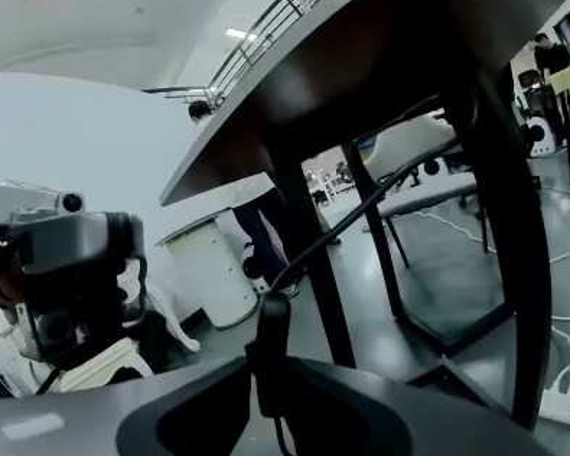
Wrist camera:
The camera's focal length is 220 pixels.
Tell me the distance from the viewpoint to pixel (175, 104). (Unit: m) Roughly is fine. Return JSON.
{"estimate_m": 2.1}
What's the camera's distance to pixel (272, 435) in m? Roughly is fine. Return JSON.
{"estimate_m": 0.5}
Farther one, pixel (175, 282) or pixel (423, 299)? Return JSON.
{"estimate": "pixel (175, 282)"}
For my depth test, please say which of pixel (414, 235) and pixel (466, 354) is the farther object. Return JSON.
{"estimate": "pixel (414, 235)"}
